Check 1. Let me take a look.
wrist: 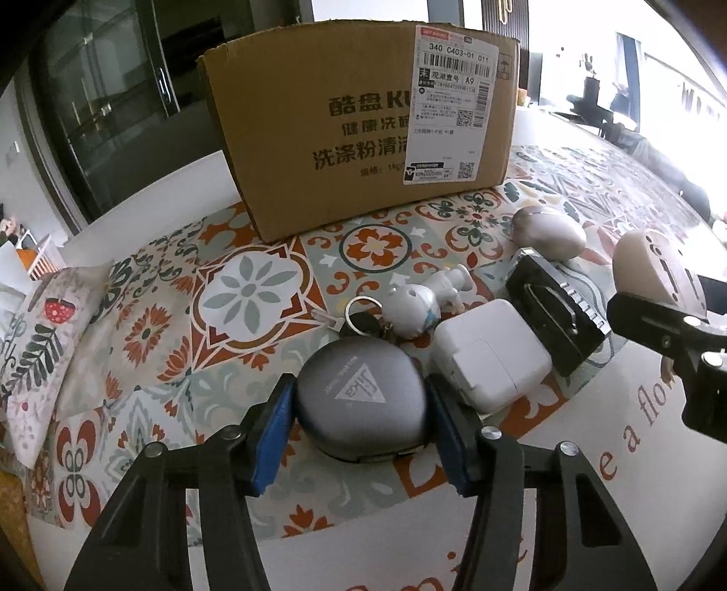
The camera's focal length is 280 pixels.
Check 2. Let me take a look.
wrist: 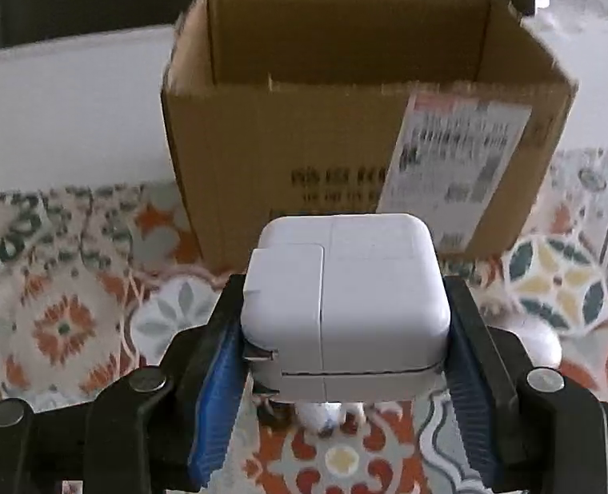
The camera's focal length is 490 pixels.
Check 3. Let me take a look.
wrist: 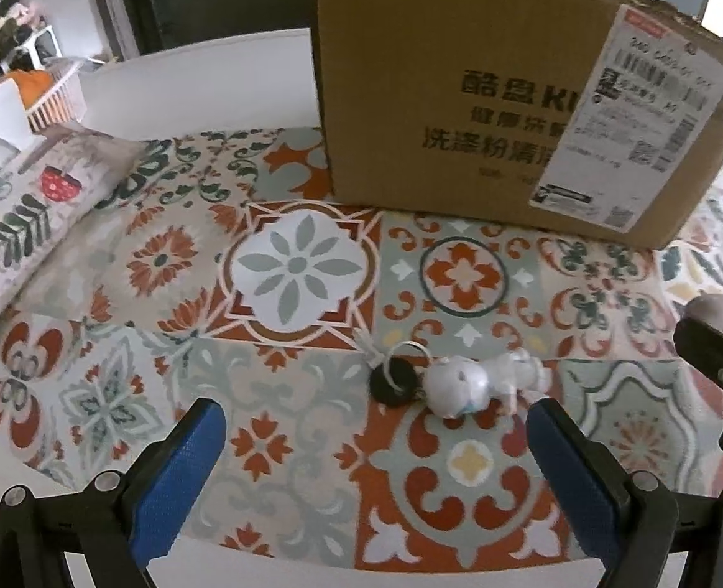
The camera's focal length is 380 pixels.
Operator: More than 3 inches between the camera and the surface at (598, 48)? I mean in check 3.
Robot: yes
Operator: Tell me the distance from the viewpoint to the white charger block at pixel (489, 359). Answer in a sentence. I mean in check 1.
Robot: The range from the camera to the white charger block at pixel (489, 359) is 3.9 inches.
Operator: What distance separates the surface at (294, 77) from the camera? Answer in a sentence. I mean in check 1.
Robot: Judging by eye, the surface at (294, 77) is 4.7 inches from the camera.
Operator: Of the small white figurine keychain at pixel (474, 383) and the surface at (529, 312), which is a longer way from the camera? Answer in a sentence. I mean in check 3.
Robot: Between the small white figurine keychain at pixel (474, 383) and the surface at (529, 312), the more distant from the lens is the surface at (529, 312).
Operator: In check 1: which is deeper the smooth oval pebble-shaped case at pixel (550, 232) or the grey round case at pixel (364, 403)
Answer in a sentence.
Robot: Of the smooth oval pebble-shaped case at pixel (550, 232) and the grey round case at pixel (364, 403), the more distant from the viewpoint is the smooth oval pebble-shaped case.
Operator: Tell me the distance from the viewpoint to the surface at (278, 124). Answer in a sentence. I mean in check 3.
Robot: The surface at (278, 124) appears at a camera distance of 11.7 inches.
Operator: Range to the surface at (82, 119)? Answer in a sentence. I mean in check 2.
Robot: The camera is separated from the surface at (82, 119) by 18.6 inches.
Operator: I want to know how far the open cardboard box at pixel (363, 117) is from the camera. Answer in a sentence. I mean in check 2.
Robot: The estimated depth of the open cardboard box at pixel (363, 117) from the camera is 9.7 inches.
